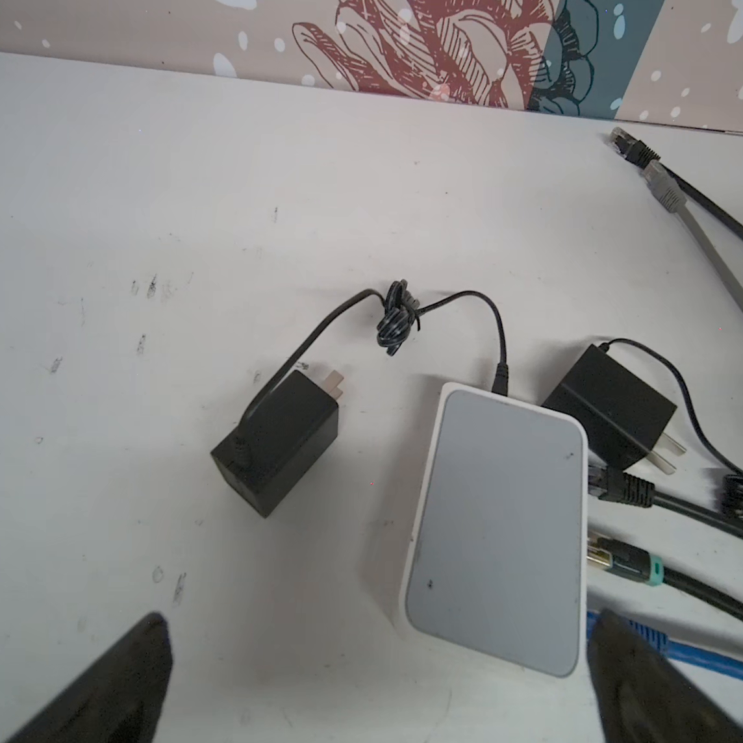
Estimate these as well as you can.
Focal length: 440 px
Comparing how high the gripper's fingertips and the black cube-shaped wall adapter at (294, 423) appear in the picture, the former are lower.
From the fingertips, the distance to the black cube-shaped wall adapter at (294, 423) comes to 0.097 m.
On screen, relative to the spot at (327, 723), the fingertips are higher.
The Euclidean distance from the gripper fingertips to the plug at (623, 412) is 0.170 m.
